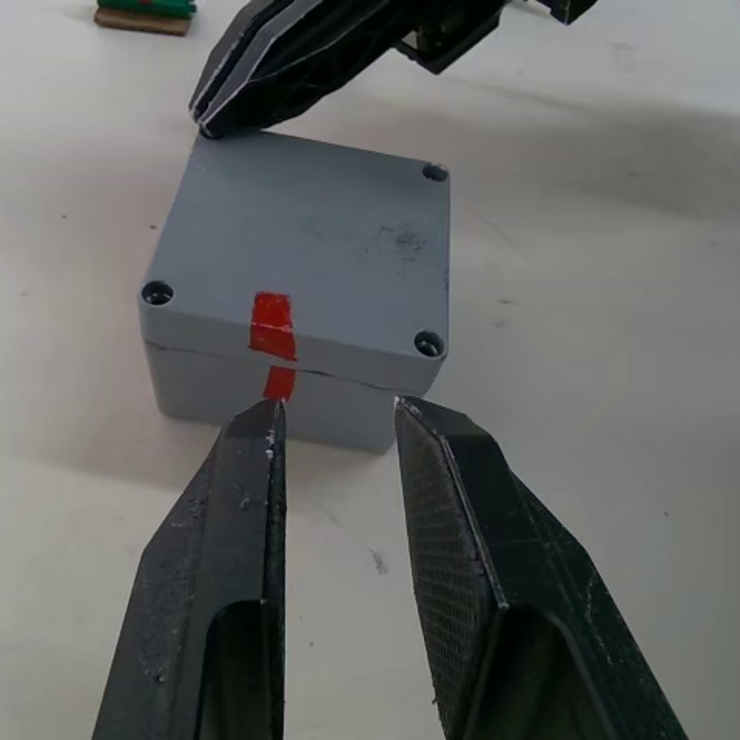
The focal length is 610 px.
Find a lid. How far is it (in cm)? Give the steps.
Location: (307, 241)
Edges: (163, 230), (448, 283)
Span in pixels = √((448 - 163)² + (283 - 230)²) = 290 px
Actual span ≈ 7.5 cm
Depth = focal length × actual span / span in pixels = 610 × 7.5 / 290 = 15.8 cm
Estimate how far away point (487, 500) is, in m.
0.069
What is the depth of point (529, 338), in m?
0.217
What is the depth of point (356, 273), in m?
0.155
